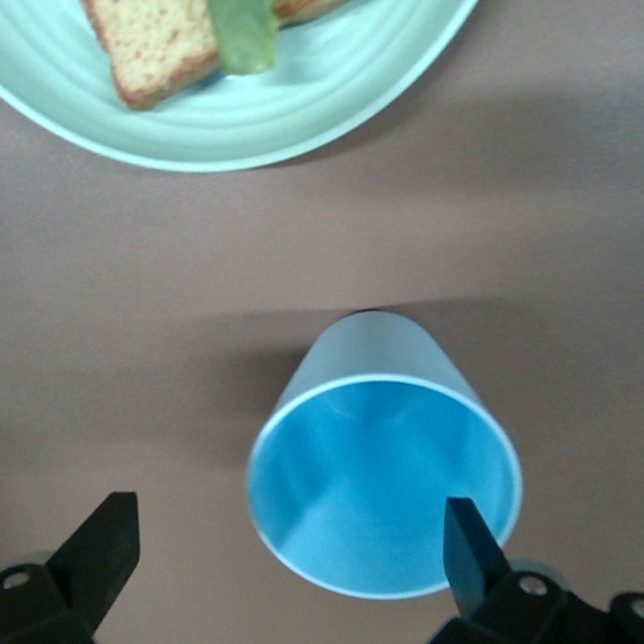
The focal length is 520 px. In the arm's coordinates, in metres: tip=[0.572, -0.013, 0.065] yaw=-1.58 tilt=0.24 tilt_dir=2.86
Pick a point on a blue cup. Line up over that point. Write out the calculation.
Blue cup: at (376, 435)
Spot straight below the gripper: (292, 524)
Offset right in the image ≈ 0.029 m
Offset up in the image ≈ -0.007 m (measured parallel to the ground, though from here the point appears above the landing spot)
Image right, in the arm's axes = (cos(yaw), sin(yaw)) = (cos(-1.58), sin(-1.58)) = (-0.009, -1.000)
Image up, in the arm's axes = (-sin(yaw), cos(yaw)) = (1.000, -0.009)
Move = offset right · image right + offset up · image up = 0.029 · (-0.009, -1.000) + (-0.007) · (1.000, -0.009) = (-0.007, -0.029) m
Goal = tip + move = (0.572, -0.013) + (-0.007, -0.029) = (0.565, -0.042) m
Distance to move = √((-0.007)² + (-0.029)²) = 0.030 m
Lined up to begin with (within 0.02 m)? 0.030 ≥ 0.02, so no
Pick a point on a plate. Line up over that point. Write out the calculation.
Plate: at (349, 61)
Spot straight below the gripper: (292, 524)
Offset right in the image ≈ 0.018 m
Offset up in the image ≈ 0.141 m
Image right, in the arm's axes = (cos(yaw), sin(yaw)) = (cos(-1.58), sin(-1.58)) = (-0.009, -1.000)
Image up, in the arm's axes = (-sin(yaw), cos(yaw)) = (1.000, -0.009)
Move = offset right · image right + offset up · image up = 0.018 · (-0.009, -1.000) + 0.141 · (1.000, -0.009) = (0.141, -0.019) m
Goal = tip + move = (0.572, -0.013) + (0.141, -0.019) = (0.713, -0.032) m
Distance to move = √(0.141² + (-0.019)²) = 0.142 m
Lined up to begin with (within 0.02 m)? 0.142 ≥ 0.02, so no
